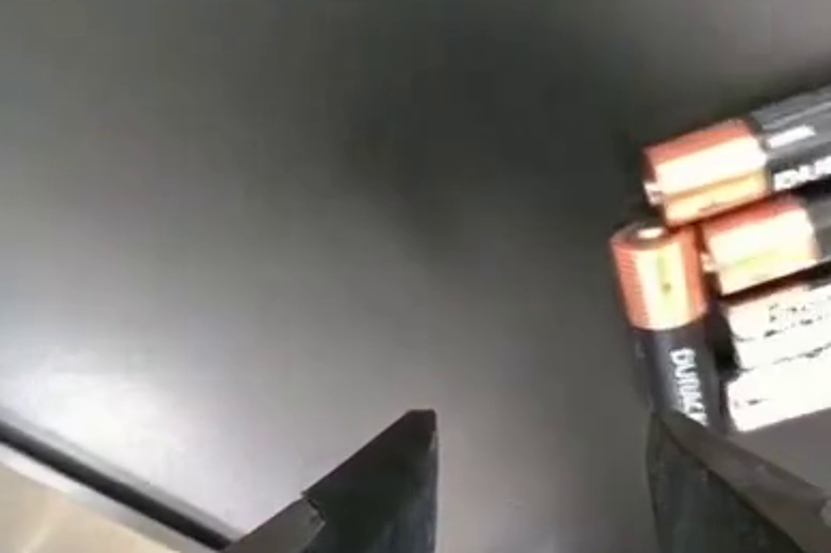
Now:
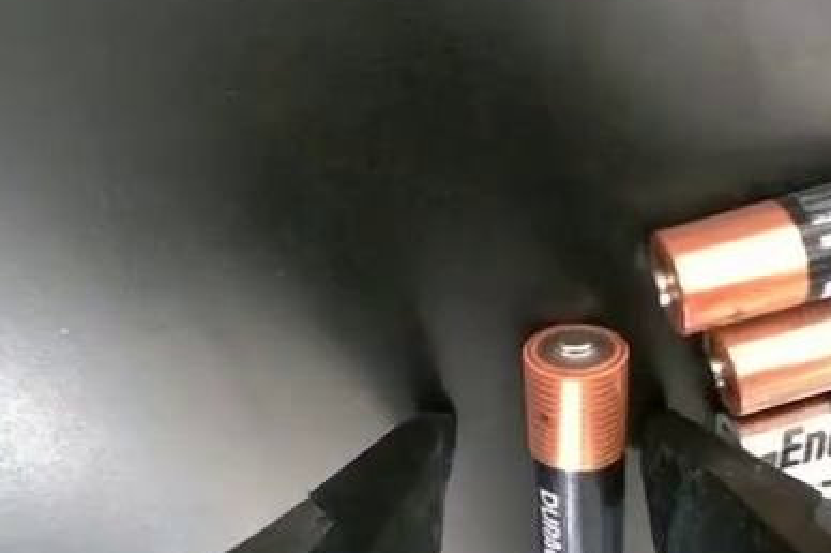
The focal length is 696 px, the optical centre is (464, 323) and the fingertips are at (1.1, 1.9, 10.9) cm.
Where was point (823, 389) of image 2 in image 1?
[794, 269]
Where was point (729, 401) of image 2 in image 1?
[716, 283]
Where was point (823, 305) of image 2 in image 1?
[783, 198]
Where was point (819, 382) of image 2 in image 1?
[790, 263]
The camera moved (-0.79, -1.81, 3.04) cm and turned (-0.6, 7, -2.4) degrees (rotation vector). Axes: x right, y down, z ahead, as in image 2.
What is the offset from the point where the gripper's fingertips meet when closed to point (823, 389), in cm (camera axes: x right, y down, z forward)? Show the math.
Match in image 1: (794, 269)
Lens distortion: small
Corrected for the turn = (794, 269) rotated by (0.6, -7, 2.4) degrees = (697, 276)
Shift in x = 697 - 823 = -126 px
Pixels from centre = 697 - 464 = 233 px
Depth = (focal length * move right - pixels from centre * move ahead) / shift = (696 * (-0.79) - 233 * 3.04) / (-126) = (-549.84 - 708.32) / (-126) = -1258.16 / (-126) = 10.0 cm
Right of the camera = (x - centre x) * depth / focal length = (823 - 464) * 10.0 / 696 = 5.2 cm
Down from the camera = (y - centre y) * depth / focal length = (389 - 323) * 10.0 / 696 = 0.9 cm
From the fingertips = (right, down, depth) - fingertips = (5.2, 0.9, 10.0) - (1.1, 1.9, 10.9) = (4.1, -1.0, -0.9) cm
Between the fingers? maybe
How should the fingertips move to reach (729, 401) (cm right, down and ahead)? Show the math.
Match in image 1: (716, 283)
Lens distortion: small
Corrected for the turn = (716, 283) rotated by (0.6, -7, 2.4) degrees = (625, 286)
Shift in y = 286 - 401 = -115 px
Pixels from centre = 286 - 323 = -37 px
Depth = (focal length * move down - pixels from centre * move ahead) / shift = (696 * (-1.81) - (-37) * 3.04) / (-115) = (-1259.76 - (-112.48)) / (-115) = -1147.28 / (-115) = 10.0 cm
Right of the camera = (x - centre x) * depth / focal length = (729 - 464) * 10.0 / 696 = 3.8 cm
Down from the camera = (y - centre y) * depth / focal length = (401 - 323) * 10.0 / 696 = 1.1 cm
From the fingertips = (right, down, depth) - fingertips = (3.8, 1.1, 10.0) - (1.1, 1.9, 10.9) = (2.7, -0.8, -0.9) cm
Between the fingers? maybe
